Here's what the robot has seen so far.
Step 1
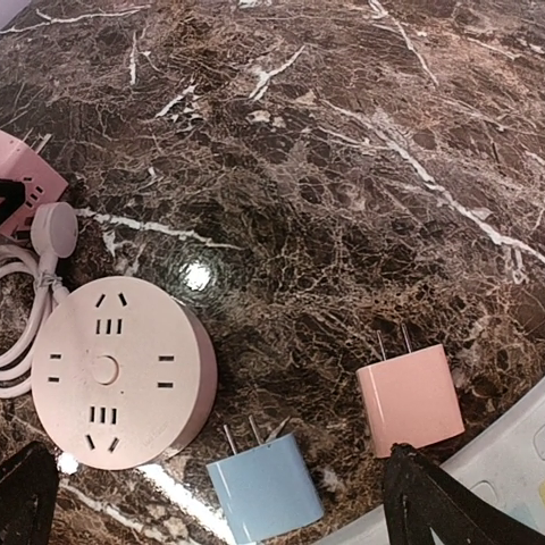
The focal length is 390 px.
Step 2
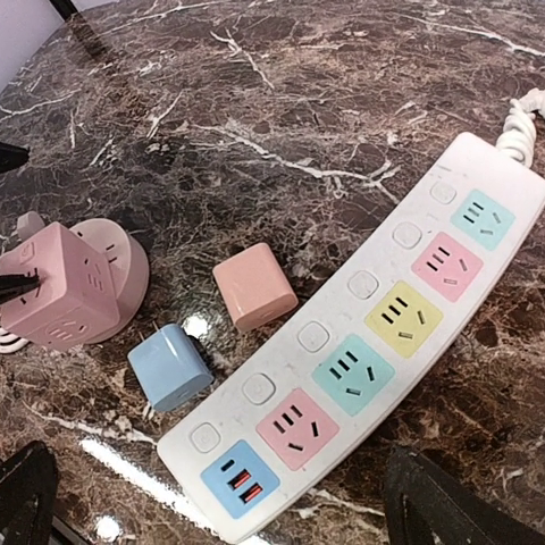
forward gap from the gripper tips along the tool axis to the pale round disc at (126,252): 20.1 centimetres
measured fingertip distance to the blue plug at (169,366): 14.8 centimetres
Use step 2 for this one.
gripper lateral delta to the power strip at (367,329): right by 8.0 centimetres
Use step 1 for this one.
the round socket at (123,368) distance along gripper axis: 8.3 centimetres
